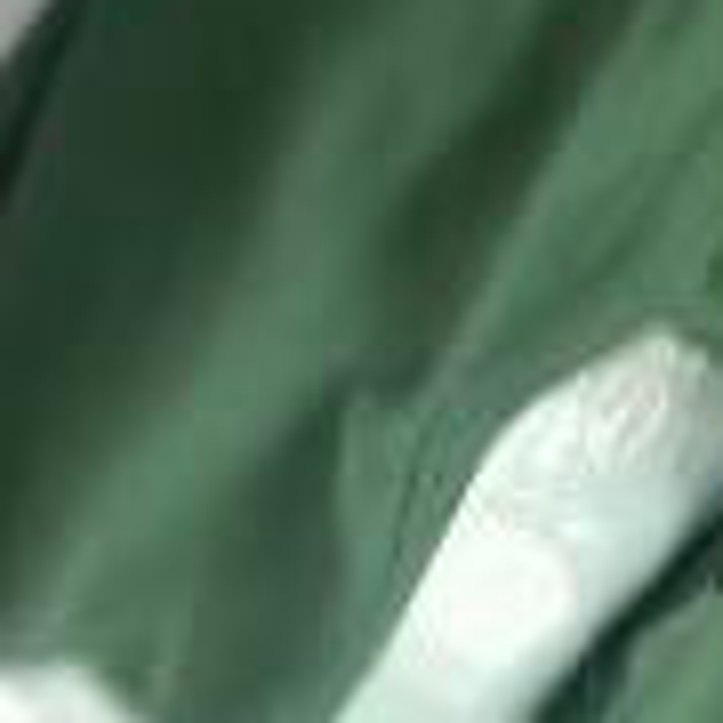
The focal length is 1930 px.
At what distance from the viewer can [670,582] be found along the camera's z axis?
356mm

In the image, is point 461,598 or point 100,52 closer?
point 100,52

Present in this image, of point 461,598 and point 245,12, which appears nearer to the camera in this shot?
point 245,12

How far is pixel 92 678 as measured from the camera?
0.21 metres

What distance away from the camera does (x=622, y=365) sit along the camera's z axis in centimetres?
27.9

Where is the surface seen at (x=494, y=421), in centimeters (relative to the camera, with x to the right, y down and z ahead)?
(1.6, 0.8, 24.6)

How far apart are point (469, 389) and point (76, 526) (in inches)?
2.91

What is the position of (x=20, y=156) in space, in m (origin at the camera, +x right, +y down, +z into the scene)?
(-0.027, -0.016, 0.154)

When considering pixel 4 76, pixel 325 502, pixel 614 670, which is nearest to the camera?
pixel 4 76

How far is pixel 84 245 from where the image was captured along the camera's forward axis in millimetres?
160

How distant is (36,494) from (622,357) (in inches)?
4.94

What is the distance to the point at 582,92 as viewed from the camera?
19.9cm

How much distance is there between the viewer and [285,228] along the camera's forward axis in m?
0.17

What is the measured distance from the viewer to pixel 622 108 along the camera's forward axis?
0.725ft

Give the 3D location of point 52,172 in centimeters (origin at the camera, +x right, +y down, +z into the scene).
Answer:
(-2.5, -1.5, 15.5)

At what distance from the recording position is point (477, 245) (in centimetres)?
20.0

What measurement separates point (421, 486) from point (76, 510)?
76 millimetres

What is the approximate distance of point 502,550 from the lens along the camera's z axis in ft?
0.93

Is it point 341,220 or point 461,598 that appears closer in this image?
point 341,220

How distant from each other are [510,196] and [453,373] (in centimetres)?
2.9

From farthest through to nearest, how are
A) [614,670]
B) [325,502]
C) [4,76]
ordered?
1. [614,670]
2. [325,502]
3. [4,76]

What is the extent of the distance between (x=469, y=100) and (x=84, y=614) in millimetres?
63

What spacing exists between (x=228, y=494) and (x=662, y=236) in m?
0.08
